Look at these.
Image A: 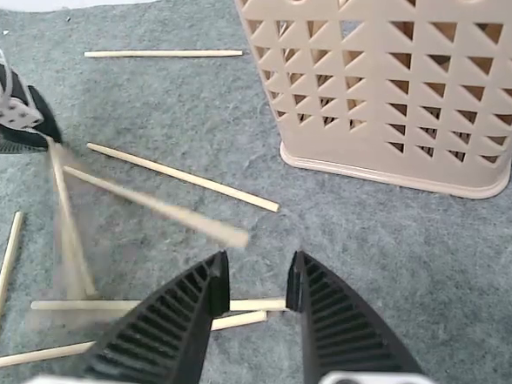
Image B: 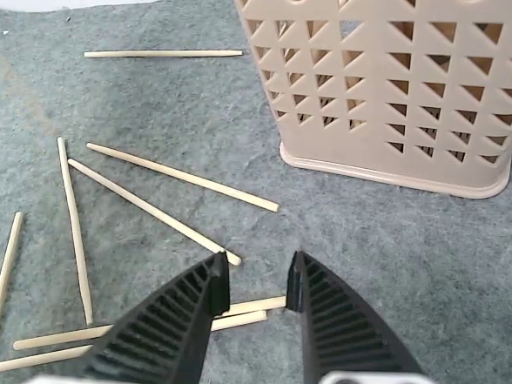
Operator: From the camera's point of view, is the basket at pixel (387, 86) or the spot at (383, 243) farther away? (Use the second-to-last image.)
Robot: The spot at (383, 243).
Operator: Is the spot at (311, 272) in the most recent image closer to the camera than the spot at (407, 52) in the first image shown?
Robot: Yes.
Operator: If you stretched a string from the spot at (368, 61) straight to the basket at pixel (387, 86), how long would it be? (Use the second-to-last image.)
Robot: Around 0.017 meters.
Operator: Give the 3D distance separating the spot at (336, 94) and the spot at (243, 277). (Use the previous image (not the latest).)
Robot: Around 0.121 meters.
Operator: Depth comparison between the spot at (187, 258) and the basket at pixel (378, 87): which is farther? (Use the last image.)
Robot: The spot at (187, 258).
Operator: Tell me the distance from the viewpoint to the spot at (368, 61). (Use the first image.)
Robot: Around 0.181 meters.
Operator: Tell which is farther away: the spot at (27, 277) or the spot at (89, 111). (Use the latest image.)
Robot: The spot at (89, 111).
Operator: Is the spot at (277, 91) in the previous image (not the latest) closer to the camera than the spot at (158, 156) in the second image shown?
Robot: Yes.
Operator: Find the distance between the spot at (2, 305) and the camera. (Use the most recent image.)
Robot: Around 0.279 meters.
